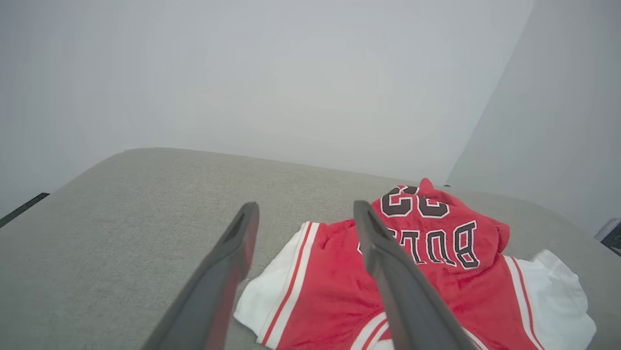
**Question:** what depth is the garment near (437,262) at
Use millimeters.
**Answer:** 277 mm

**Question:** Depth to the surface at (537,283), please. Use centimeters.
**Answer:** 27.3 cm

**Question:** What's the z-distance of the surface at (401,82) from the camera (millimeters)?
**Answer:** 638 mm

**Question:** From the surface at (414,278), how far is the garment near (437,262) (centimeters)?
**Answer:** 25.4 cm

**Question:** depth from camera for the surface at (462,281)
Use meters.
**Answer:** 0.266 m

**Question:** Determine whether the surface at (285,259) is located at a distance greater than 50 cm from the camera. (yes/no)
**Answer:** No

